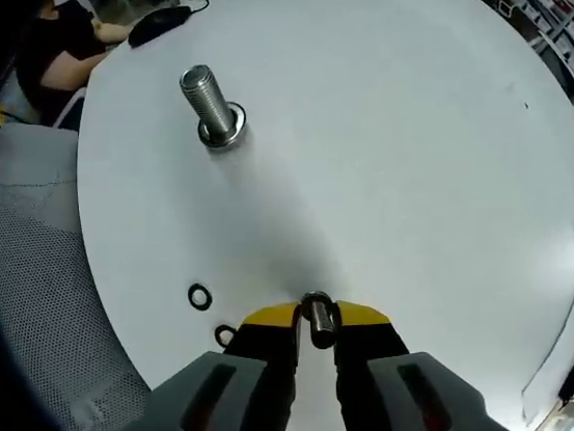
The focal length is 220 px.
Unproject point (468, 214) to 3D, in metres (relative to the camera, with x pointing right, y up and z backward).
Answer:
(0.151, -0.001, -0.136)

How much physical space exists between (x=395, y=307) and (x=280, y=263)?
88mm

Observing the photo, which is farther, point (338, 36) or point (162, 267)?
point (338, 36)

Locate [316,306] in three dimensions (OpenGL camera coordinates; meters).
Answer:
(0.016, -0.052, -0.115)

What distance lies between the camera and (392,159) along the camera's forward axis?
0.488ft

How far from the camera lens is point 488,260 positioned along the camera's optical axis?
0.418 ft

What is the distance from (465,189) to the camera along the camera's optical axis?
0.140m

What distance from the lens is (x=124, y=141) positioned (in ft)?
0.568

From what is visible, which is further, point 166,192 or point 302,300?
point 166,192

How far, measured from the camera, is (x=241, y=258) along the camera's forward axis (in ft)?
0.477

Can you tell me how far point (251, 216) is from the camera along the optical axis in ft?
0.491

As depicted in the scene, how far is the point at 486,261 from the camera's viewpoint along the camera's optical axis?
128mm

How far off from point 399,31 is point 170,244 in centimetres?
34.6

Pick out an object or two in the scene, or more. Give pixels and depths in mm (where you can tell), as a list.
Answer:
- tabletop (398, 145): 150 mm
- washer (228, 335)

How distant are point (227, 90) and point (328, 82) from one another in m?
0.091

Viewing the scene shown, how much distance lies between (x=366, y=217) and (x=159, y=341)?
0.642ft

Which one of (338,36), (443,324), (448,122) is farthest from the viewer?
(338,36)

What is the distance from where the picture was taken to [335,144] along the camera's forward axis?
15.4 centimetres
